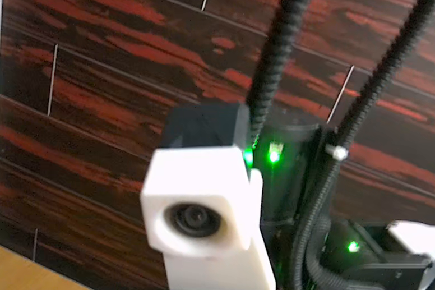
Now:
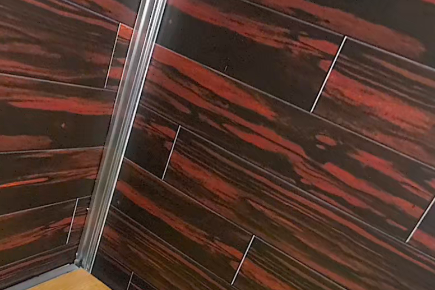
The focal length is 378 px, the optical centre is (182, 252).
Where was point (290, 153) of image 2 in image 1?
[186, 64]
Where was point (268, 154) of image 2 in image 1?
[162, 68]
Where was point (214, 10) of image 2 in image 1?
out of view
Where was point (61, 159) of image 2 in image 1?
out of view
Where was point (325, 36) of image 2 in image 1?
out of view
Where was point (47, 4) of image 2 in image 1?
out of view
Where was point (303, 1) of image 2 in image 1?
out of view
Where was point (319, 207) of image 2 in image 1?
hidden
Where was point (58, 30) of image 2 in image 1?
out of view
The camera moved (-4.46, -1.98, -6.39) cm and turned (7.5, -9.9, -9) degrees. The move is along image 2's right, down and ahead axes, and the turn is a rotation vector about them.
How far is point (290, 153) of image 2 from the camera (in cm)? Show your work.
Same point in image 1: (186, 64)
Lens distortion: small, but non-square pixels can throw off triangulation
Estimated depth ≈ 65.9 cm
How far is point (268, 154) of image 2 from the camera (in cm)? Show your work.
Same point in image 1: (162, 68)
Lens distortion: small, but non-square pixels can throw off triangulation
Estimated depth ≈ 67.7 cm
